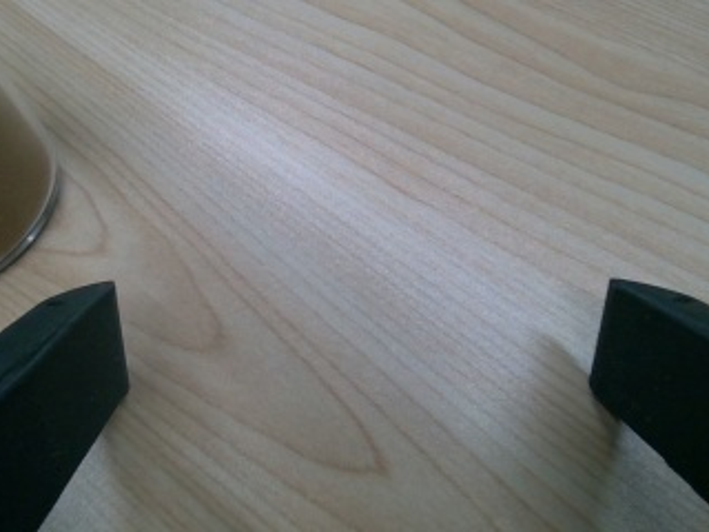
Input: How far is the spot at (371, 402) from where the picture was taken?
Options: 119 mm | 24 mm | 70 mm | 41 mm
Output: 119 mm
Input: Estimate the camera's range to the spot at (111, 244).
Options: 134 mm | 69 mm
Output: 134 mm
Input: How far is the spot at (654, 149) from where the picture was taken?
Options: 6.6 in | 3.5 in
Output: 6.6 in
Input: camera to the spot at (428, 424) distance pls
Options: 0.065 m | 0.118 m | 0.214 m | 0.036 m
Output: 0.118 m
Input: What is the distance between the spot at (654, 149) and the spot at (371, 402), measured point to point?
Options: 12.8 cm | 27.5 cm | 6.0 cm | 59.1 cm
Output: 12.8 cm
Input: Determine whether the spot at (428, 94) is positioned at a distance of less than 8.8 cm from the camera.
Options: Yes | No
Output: No
